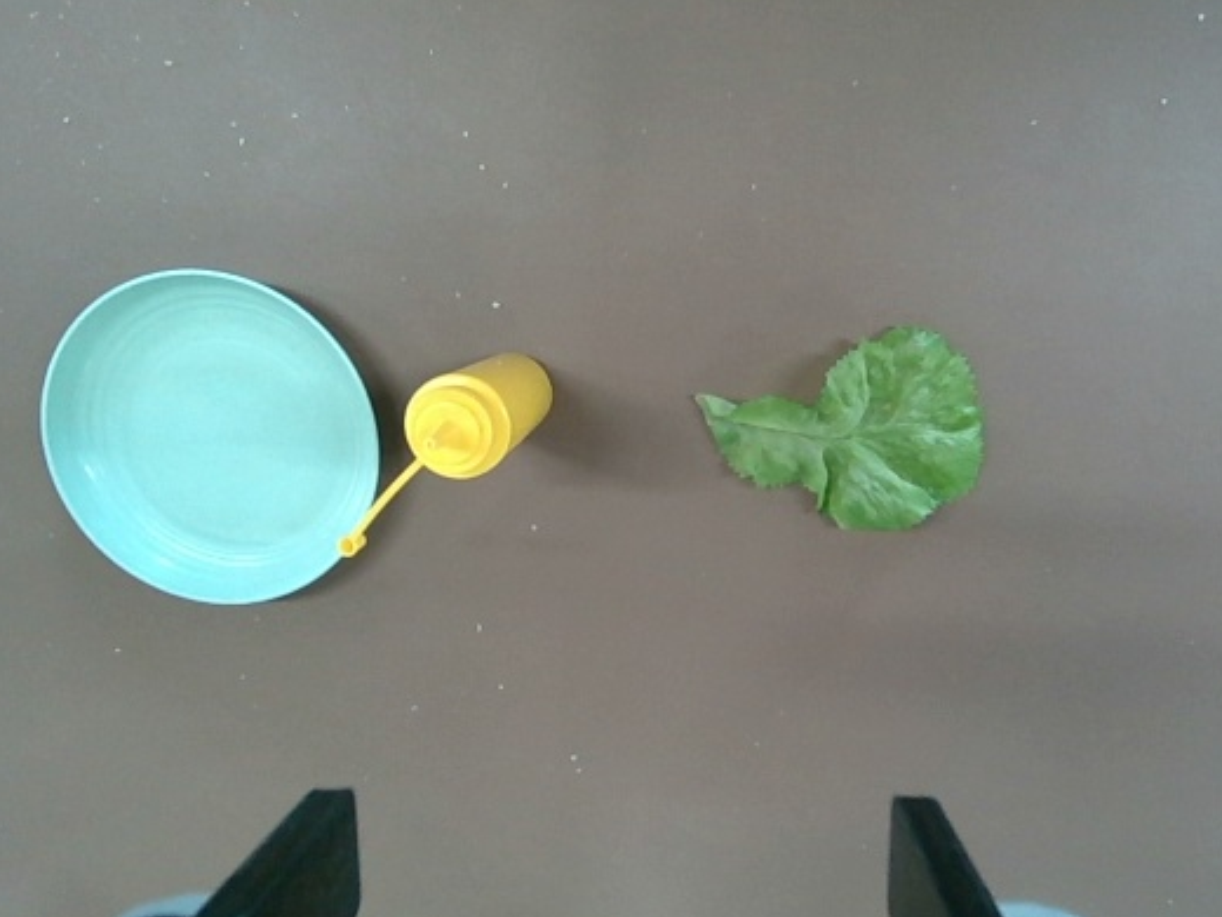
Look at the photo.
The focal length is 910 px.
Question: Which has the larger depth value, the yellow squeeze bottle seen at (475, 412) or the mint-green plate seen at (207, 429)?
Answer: the mint-green plate

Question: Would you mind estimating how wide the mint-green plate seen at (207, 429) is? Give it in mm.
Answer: ~194 millimeters

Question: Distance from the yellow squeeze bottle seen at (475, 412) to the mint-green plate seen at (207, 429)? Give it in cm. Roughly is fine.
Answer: ~25 centimeters

